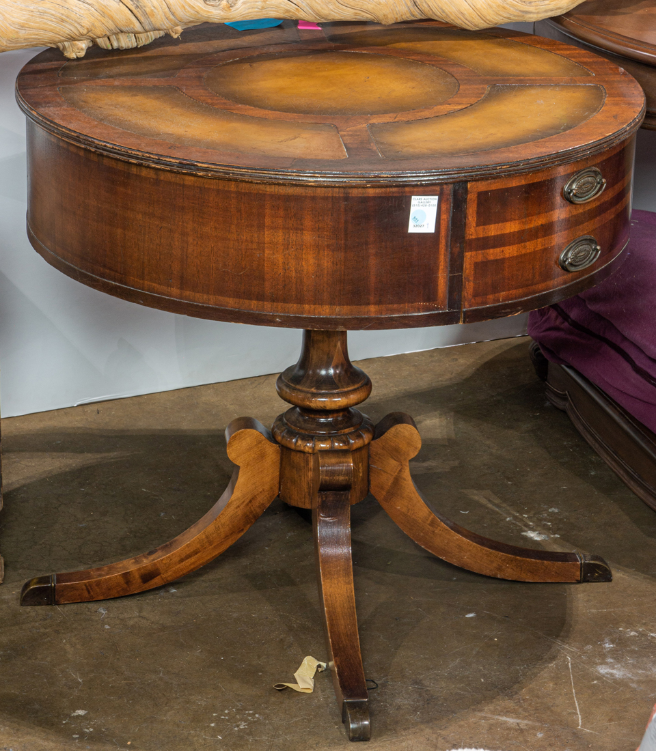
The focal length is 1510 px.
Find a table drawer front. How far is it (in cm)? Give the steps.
Pixel: (542, 231)
Opposite edges: (465, 276), (631, 175)
Size in the image = sqrt((631 - 465)**2 + (276 - 175)**2) = 194 px
True size ~ 21.5 cm
Depth = focal length * true size / size in the image = 1510 * 21.5 / 194 = 167.3 cm
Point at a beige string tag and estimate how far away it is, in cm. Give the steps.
Pixel: (303, 676)
Opposite edges: (279, 690), (324, 662)
Size in the image = sqrt((324 - 279)**2 + (690 - 662)**2) = 53 px
True size ~ 6.8 cm
Depth = focal length * true size / size in the image = 1510 * 6.8 / 53 = 193.7 cm
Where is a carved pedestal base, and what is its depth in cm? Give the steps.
Pixel: (323, 485)
Opposite edges: (25, 588), (603, 561)
Size in the image = sqrt((603 - 25)**2 + (588 - 561)**2) = 579 px
True size ~ 77.6 cm
Depth = focal length * true size / size in the image = 1510 * 77.6 / 579 = 202.4 cm
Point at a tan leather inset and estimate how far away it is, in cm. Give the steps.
Pixel: (203, 124)
Opposite edges: (61, 95), (346, 153)
Size in the image = sqrt((346 - 61)**2 + (153 - 95)**2) = 291 px
True size ~ 32.6 cm
Depth = focal length * true size / size in the image = 1510 * 32.6 / 291 = 169.2 cm
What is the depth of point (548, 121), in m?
1.73
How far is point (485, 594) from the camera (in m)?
2.10
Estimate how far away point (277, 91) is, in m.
1.83
